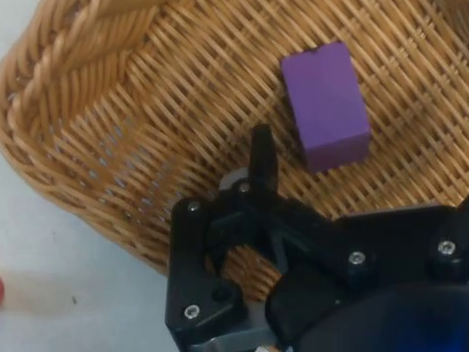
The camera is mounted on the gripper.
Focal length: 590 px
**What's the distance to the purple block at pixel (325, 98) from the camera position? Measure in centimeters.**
25.5 cm.

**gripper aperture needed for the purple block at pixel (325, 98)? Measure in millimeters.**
30 mm.

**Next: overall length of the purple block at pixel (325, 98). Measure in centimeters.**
5.4 cm.

